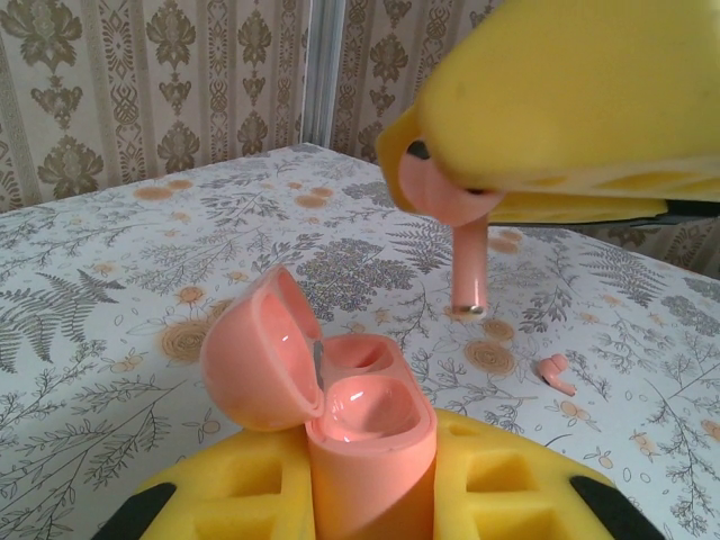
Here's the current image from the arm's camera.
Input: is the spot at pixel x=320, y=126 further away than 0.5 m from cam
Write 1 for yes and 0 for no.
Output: 1
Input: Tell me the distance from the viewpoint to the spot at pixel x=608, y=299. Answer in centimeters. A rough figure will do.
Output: Around 45 cm.
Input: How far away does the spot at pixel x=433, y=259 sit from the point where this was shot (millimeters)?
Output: 466 mm, roughly.
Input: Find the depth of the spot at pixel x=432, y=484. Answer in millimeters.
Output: Around 66 mm.
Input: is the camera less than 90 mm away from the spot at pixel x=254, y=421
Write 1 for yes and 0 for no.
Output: 1
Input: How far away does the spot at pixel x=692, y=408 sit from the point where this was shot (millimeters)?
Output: About 323 mm.
